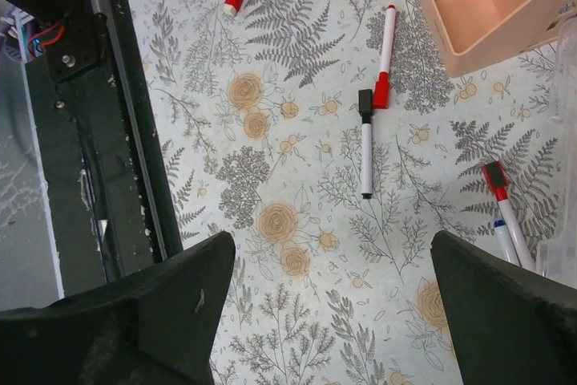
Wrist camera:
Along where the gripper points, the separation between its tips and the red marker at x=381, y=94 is 20.1cm.
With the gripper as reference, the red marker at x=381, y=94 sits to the right.
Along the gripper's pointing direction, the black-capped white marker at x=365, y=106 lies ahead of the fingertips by 19.3cm.
